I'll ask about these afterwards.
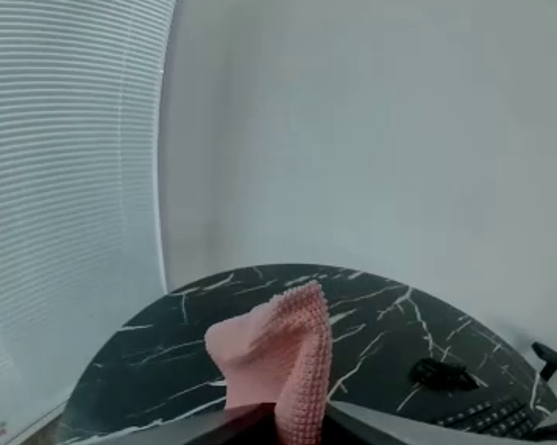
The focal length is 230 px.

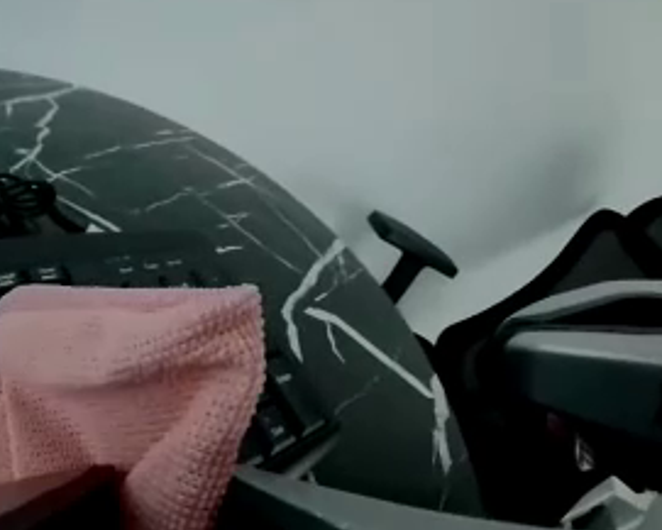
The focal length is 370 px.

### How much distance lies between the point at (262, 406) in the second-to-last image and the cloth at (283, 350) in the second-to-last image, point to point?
roughly 2.7 centimeters

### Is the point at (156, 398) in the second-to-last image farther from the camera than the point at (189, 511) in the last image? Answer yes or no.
yes

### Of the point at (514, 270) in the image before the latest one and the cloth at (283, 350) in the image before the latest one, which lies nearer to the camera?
the cloth at (283, 350) in the image before the latest one

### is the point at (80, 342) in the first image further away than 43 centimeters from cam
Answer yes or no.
yes

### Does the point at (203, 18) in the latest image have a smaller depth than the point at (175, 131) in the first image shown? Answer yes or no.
yes

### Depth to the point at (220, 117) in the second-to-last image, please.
roughly 111.0 centimeters

